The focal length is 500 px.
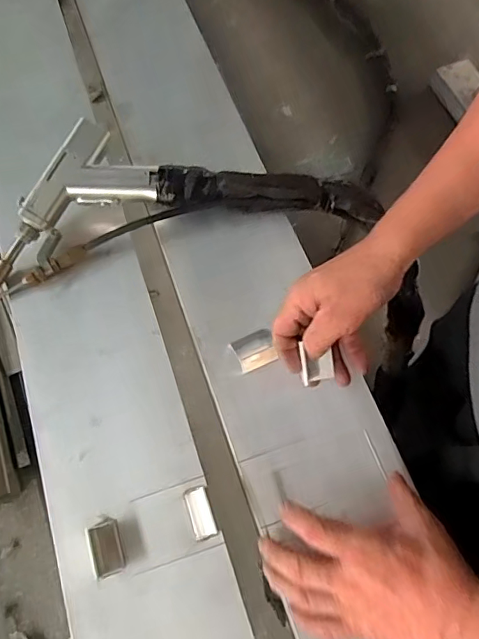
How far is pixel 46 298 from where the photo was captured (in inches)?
21.52

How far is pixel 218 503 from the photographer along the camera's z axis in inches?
47.16

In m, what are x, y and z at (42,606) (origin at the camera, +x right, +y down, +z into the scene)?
(-0.445, 0.634, 1.109)

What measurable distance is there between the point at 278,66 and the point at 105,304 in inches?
56.96

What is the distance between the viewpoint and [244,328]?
61.0cm

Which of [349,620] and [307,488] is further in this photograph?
[307,488]

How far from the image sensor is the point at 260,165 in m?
1.599

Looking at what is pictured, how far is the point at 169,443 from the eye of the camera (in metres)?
0.494

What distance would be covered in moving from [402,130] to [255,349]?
1245 mm

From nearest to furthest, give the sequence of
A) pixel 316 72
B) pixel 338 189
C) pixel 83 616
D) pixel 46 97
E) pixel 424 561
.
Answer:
pixel 424 561 → pixel 83 616 → pixel 338 189 → pixel 46 97 → pixel 316 72

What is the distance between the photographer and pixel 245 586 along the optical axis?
1136mm

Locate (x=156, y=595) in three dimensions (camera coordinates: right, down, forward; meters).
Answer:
(-0.076, 0.244, 0.452)

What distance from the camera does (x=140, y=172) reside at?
54.0 cm

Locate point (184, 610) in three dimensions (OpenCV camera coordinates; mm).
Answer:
(-52, 255, 452)

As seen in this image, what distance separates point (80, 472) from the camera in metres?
0.481

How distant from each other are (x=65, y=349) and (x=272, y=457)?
0.241 meters

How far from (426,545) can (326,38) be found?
70.22 inches

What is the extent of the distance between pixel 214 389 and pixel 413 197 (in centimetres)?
26.0

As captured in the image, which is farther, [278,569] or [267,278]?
[267,278]

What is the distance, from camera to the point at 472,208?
41.3cm

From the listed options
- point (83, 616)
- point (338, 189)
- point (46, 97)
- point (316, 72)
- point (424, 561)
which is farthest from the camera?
point (316, 72)

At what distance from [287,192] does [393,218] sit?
179 millimetres
